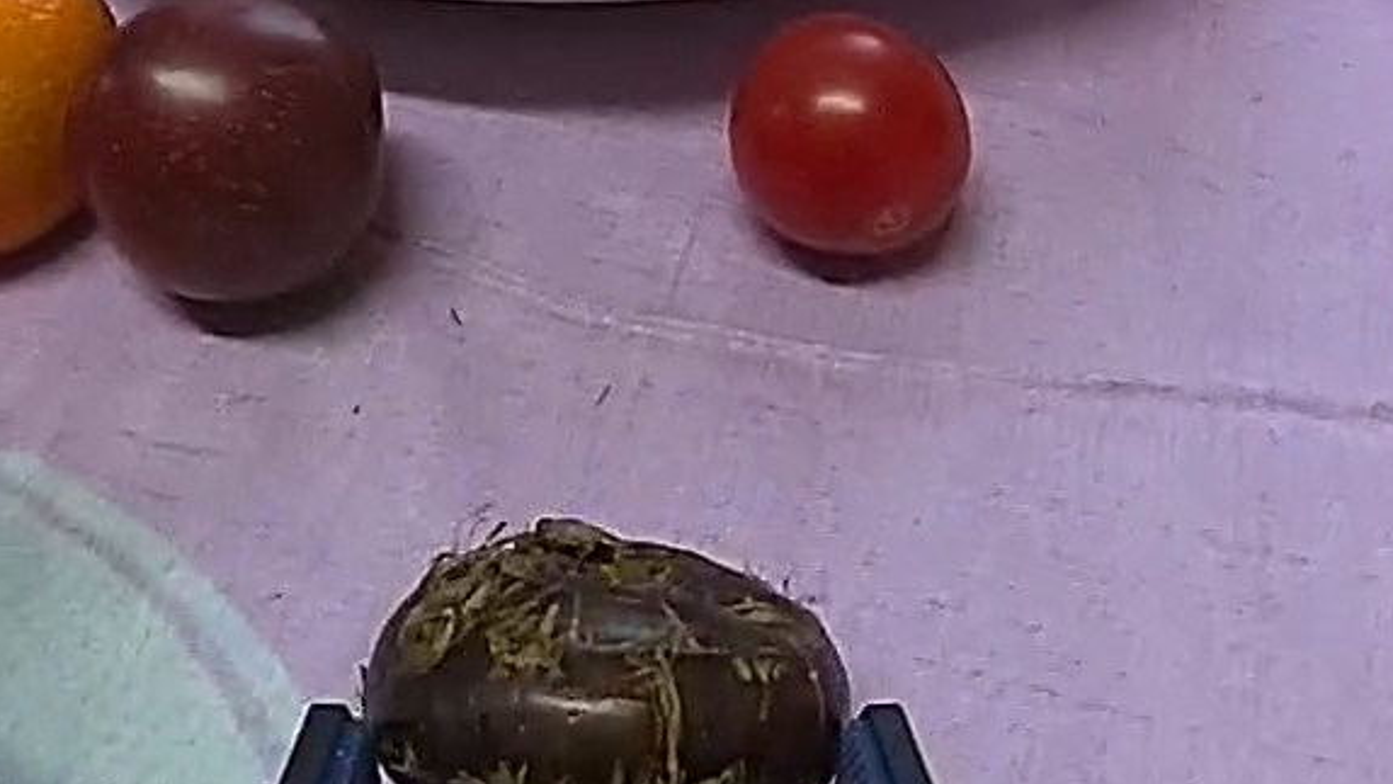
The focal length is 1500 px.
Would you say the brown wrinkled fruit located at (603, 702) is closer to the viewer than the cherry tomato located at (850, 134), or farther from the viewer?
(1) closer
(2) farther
1
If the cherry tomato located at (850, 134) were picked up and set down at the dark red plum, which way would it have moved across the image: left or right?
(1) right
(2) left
2
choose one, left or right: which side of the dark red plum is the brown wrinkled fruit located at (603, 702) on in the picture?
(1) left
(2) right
2
